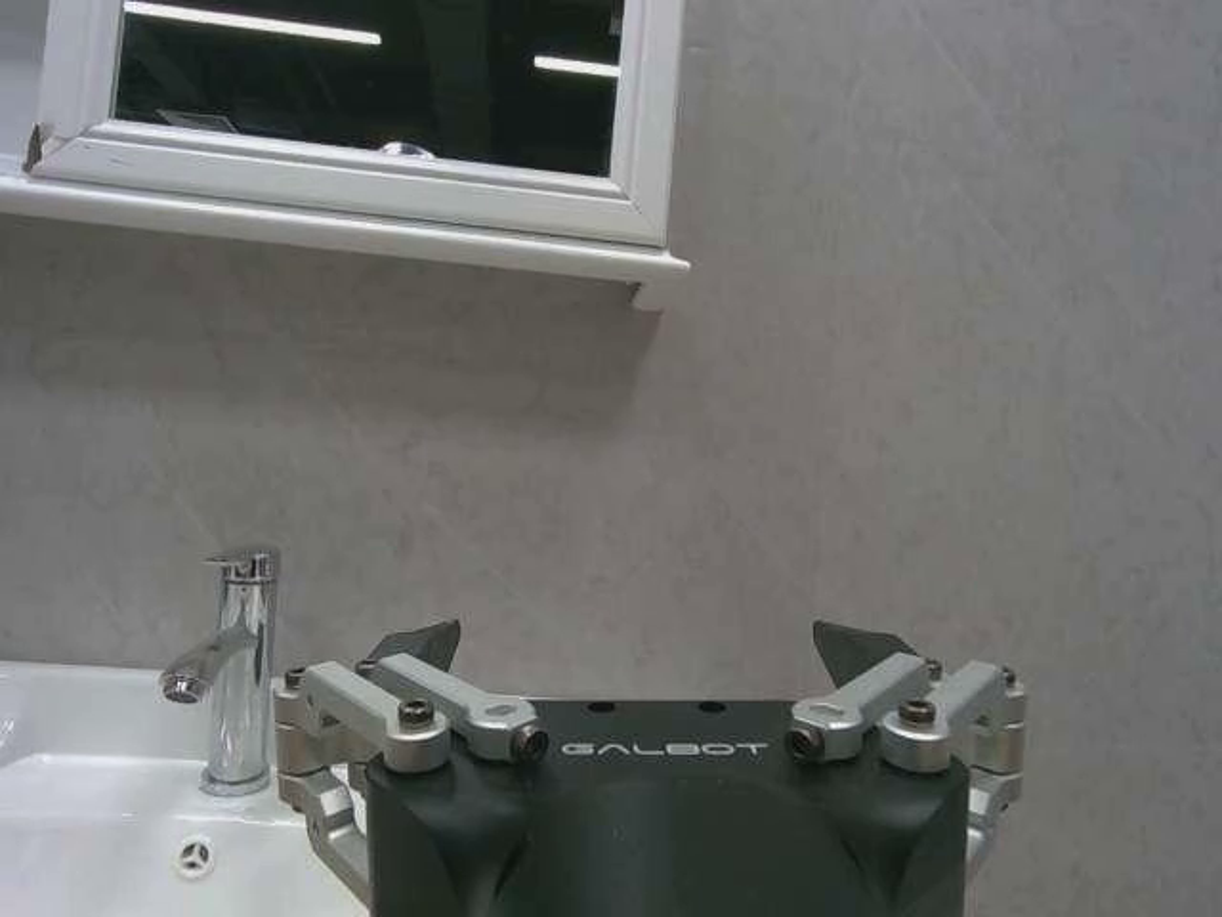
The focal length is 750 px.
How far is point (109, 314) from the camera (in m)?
0.642
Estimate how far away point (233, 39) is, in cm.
57.6
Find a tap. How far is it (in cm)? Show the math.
Pixel: (249, 621)
Edges: (210, 793), (222, 554)
Apparent size = √((222 − 210)² + (793 − 554)²) = 239 px
True size ≈ 18.3 cm
Distance = focal length × true size / apparent size = 750 × 18.3 / 239 = 57.4 cm
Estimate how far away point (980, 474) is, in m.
0.694
